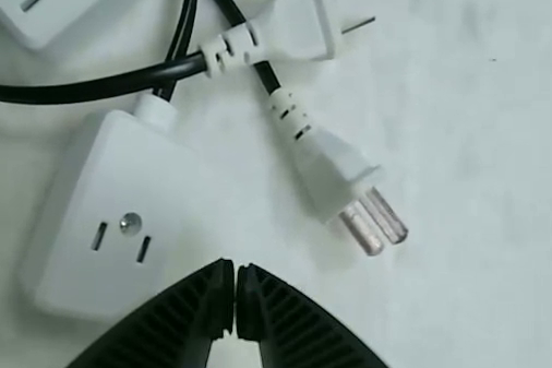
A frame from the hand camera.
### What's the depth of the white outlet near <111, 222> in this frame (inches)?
The camera is 4.5 in from the white outlet near <111, 222>.

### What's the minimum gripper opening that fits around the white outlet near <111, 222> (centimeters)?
Probably around 3.3 cm.

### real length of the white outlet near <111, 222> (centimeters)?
Looks like 5.5 cm.

